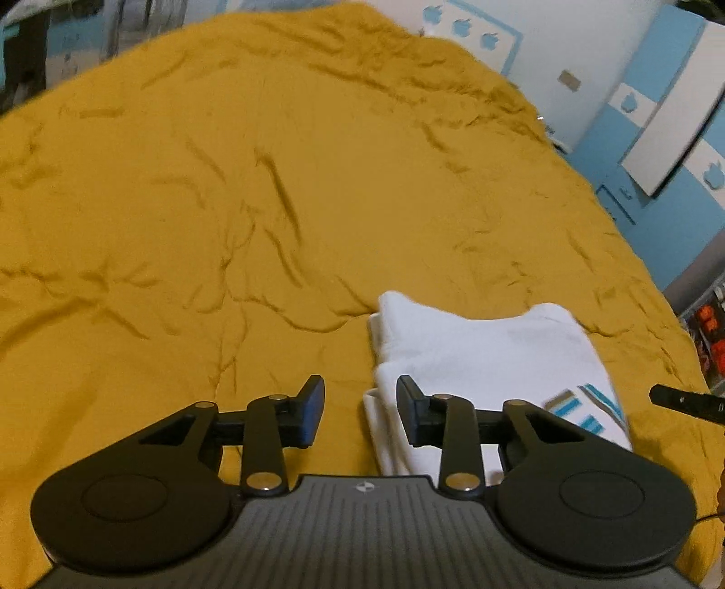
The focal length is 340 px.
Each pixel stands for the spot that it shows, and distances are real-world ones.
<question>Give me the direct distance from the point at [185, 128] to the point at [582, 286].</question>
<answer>62.2 cm</answer>
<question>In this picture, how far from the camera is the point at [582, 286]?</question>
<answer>45.0 cm</answer>
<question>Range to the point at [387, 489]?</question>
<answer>6.1 cm</answer>
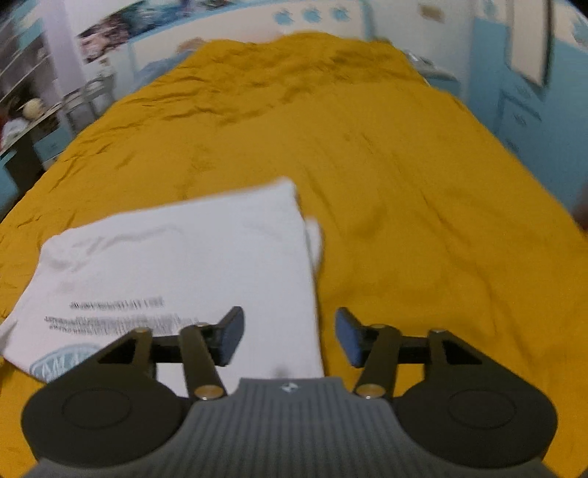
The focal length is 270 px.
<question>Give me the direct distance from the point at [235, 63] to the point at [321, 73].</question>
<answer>44.7 cm</answer>
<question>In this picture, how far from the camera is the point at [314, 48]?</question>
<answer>101.2 cm</answer>
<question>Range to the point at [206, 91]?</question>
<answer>100.3 cm</answer>
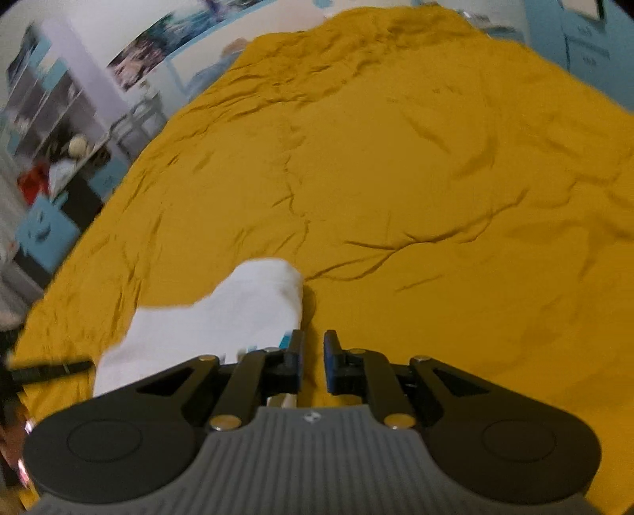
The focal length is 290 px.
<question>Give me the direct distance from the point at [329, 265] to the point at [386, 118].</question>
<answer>31.4 cm</answer>
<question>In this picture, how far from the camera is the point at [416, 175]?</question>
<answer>32.3 cm</answer>
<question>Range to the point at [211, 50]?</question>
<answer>140.8 cm</answer>
